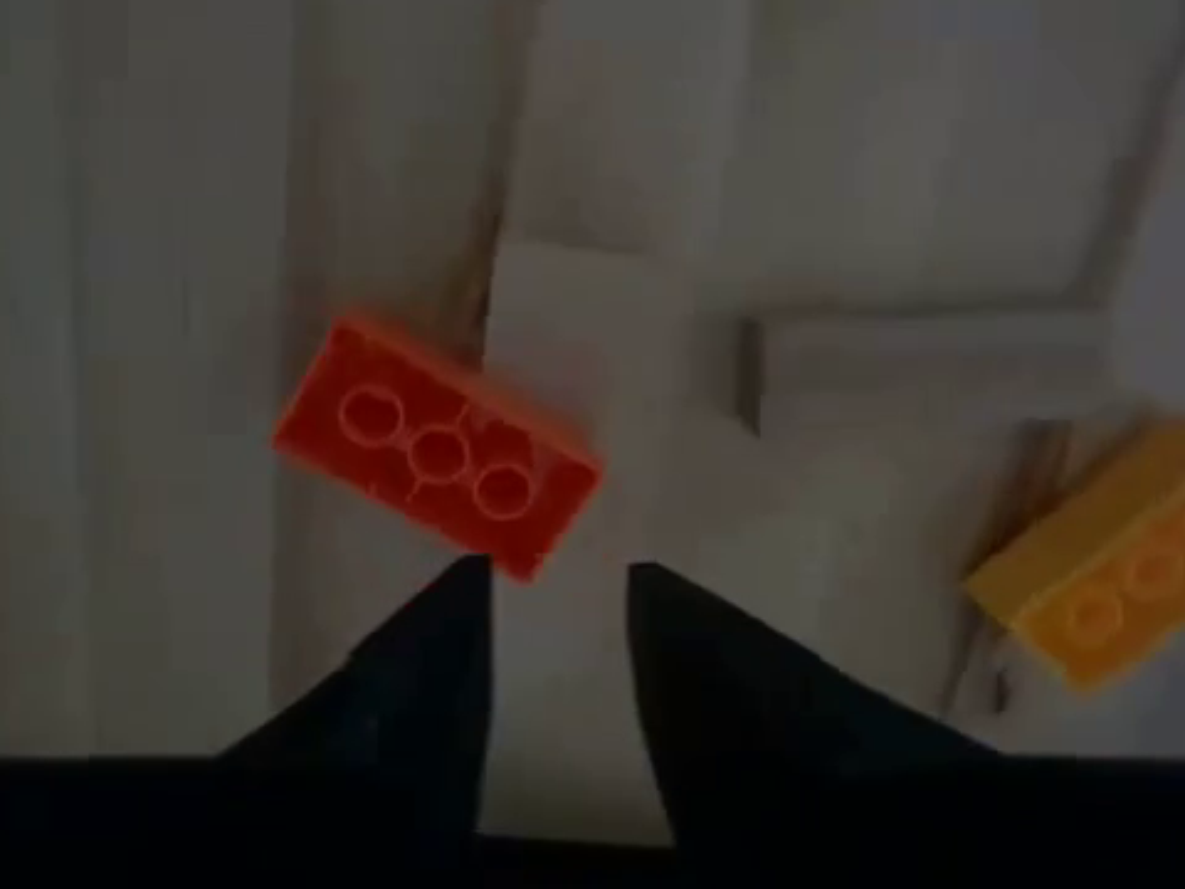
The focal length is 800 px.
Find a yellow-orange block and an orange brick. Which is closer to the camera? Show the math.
Yellow-orange block: at (1156, 542), depth ≈ 18.0 cm
Orange brick: at (398, 421), depth ≈ 16.0 cm
Comparison: 16.0 < 18.0
Closer: orange brick
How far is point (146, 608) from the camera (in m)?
0.202
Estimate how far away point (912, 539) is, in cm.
20.1
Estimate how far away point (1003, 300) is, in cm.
18.2
